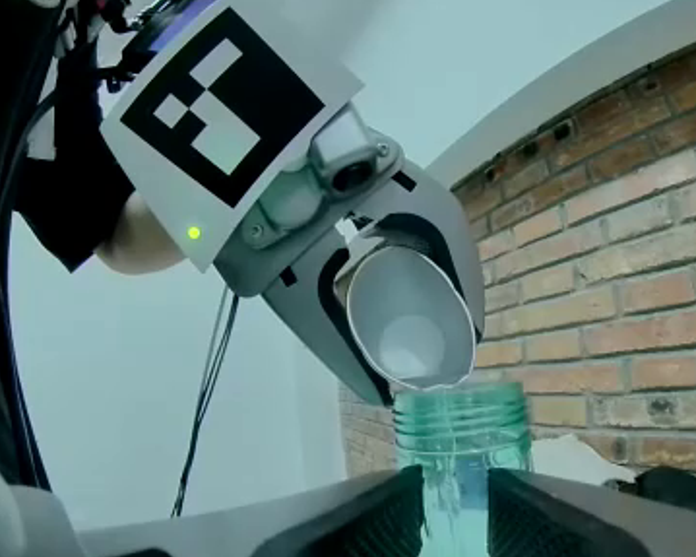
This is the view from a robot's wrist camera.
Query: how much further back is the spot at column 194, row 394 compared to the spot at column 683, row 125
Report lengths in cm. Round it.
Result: approximately 109 cm
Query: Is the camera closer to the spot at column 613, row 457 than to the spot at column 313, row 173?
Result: no
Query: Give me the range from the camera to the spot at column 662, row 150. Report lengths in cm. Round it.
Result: approximately 27 cm
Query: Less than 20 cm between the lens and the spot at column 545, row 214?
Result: no
